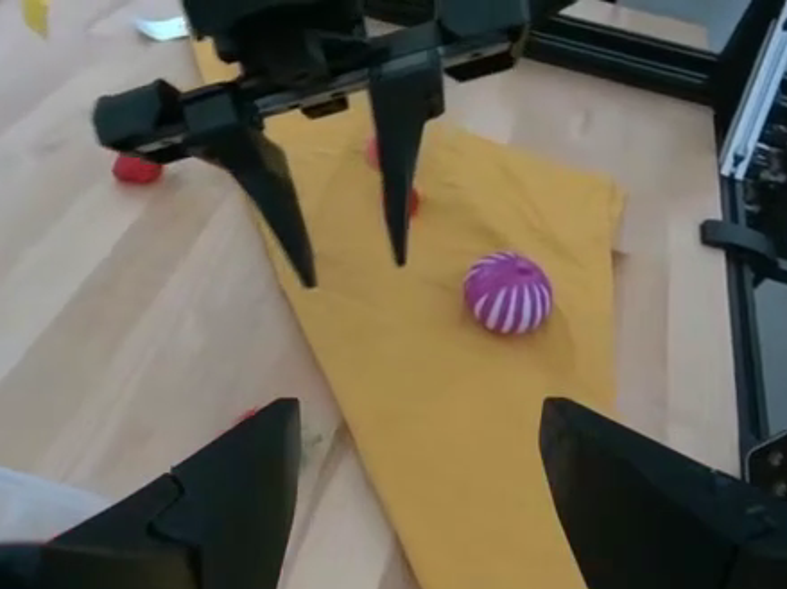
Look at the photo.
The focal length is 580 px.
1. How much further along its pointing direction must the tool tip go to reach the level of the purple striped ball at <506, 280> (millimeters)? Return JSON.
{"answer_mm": 246}
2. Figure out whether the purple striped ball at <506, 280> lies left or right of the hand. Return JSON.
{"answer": "right"}
